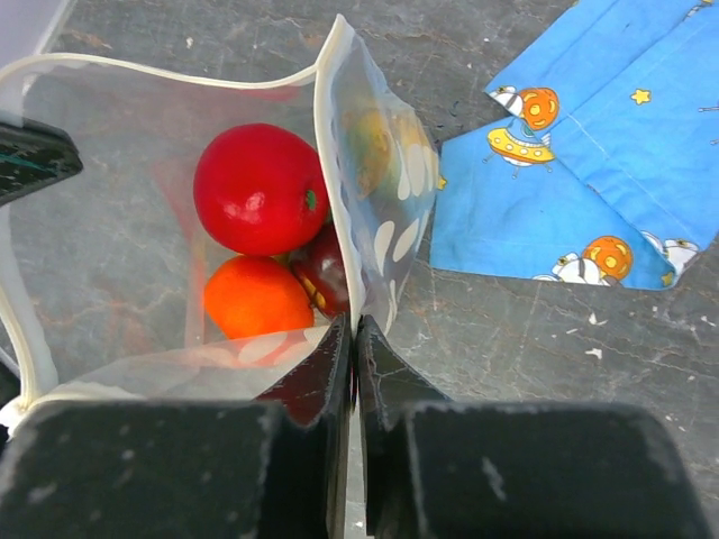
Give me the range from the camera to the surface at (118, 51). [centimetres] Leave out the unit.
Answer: 43.9
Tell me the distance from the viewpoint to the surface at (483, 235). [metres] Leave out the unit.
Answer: 0.344
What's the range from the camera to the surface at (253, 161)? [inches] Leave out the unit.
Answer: 9.3
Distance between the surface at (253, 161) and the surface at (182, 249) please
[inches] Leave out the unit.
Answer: 8.3
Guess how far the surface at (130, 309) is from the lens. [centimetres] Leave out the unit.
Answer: 42.2
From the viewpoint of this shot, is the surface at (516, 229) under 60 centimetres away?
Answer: yep
